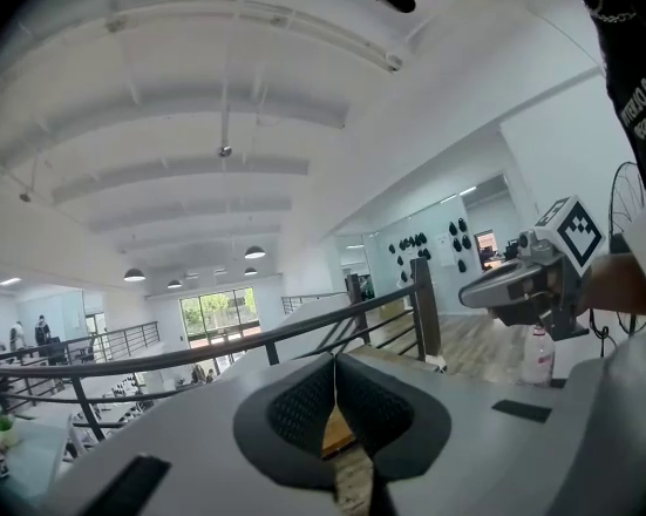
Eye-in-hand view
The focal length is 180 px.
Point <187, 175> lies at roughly 2.6 meters from the camera.
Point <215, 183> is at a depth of 3.4 meters.
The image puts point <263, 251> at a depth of 4.2 meters.
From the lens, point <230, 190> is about 3.8 meters away.
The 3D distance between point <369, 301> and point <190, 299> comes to 6.2 meters.
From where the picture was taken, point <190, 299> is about 5.1 meters away.
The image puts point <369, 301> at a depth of 1.4 meters.
